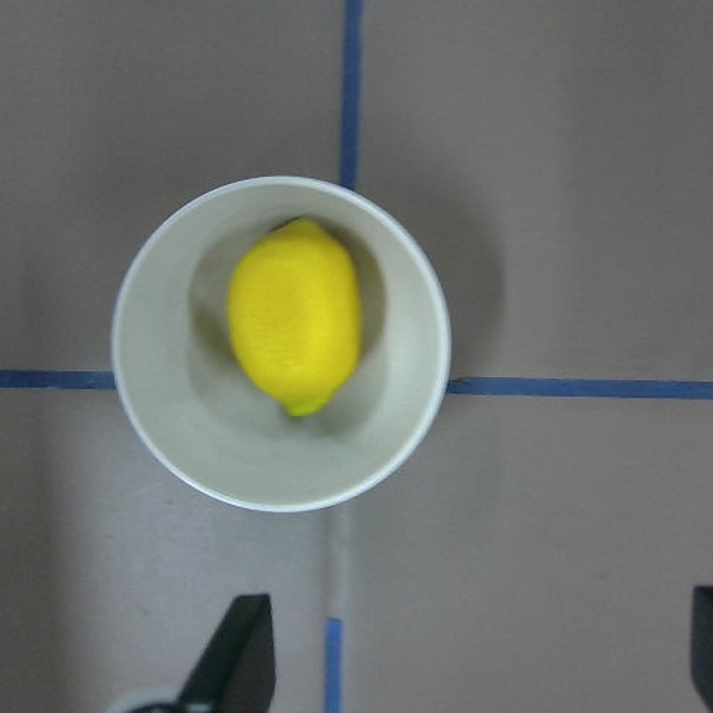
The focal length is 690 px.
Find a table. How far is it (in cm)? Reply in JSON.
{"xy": [617, 193], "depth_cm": 37.0}
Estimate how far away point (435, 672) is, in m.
0.40
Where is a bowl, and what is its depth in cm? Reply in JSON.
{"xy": [187, 431], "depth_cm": 34.2}
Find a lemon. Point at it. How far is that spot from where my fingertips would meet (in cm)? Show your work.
Where the fingertips would meet: at (477, 607), depth ≈ 16.0 cm
Lemon: at (294, 317), depth ≈ 32.5 cm
Ahead = object depth - fingertip depth = 32.5 - 16.0 = 16.5 cm
Right of the fingertips ≈ -7.4 cm
Down from the fingertips ≈ -7.7 cm
Total distance = √(ahead² + right² + down²) = √(16.5² + (-7.4)² + (-7.7)²) = 19.7 cm
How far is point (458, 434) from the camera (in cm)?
38.8
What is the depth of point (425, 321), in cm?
32.7
